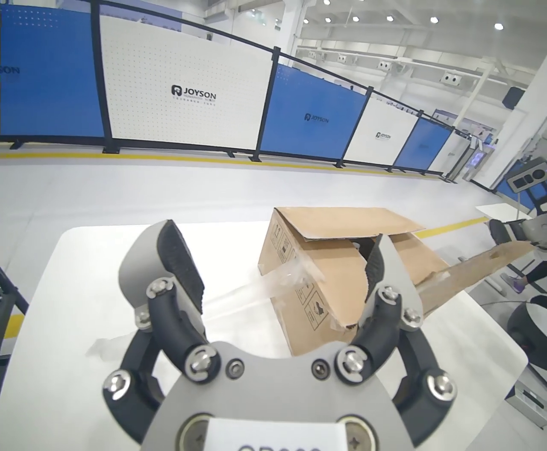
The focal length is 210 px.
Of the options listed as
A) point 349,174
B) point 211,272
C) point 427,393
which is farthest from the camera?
point 349,174

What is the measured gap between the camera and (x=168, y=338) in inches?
2.73

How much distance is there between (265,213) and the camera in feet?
5.780

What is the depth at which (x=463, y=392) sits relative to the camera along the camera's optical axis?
0.354 meters

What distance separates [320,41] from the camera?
6156mm

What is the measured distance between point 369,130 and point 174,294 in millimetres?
3828

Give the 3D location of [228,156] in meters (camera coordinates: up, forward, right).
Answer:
(0.886, 2.572, -0.623)

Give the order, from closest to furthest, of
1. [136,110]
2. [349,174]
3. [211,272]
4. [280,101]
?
[211,272] → [136,110] → [280,101] → [349,174]

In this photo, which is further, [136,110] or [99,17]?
[136,110]

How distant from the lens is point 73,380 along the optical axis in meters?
0.242

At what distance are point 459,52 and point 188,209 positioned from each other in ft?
26.360

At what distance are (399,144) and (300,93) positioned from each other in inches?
93.53

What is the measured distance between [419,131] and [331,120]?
210.2 centimetres

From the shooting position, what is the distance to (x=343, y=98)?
2.699m

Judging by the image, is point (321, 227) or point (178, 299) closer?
point (178, 299)

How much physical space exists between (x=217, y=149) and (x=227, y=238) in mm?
2186

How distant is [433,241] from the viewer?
7.256ft

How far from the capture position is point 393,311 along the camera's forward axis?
3.08 inches

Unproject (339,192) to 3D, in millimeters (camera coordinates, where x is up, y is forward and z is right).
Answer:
(425, 2565, 773)

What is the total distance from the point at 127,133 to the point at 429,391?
2.524 metres

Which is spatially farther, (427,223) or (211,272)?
(427,223)

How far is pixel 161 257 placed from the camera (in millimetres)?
89

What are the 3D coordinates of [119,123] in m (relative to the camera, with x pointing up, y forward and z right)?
(0.945, 1.793, -1.464)
